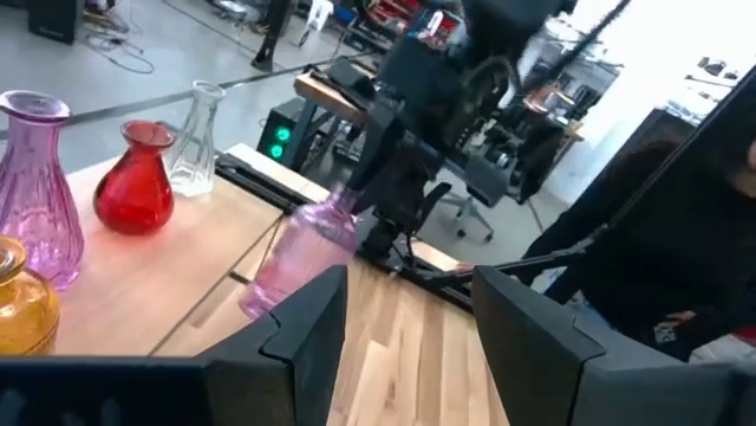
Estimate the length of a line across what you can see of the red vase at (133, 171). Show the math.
Real size: about 10.6 cm
Endpoints: (133, 121), (133, 233)
Size in pixels = 233 - 121 = 112 px
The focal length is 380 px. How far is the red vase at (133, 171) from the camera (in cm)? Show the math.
Depth = focal length * real size / size in pixels = 380 * 10.6 / 112 = 36.0 cm
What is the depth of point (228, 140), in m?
2.626
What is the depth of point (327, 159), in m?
2.752
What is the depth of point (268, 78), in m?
4.016
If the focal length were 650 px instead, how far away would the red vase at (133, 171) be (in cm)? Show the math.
Depth = focal length * real size / size in pixels = 650 * 10.6 / 112 = 61.5 cm
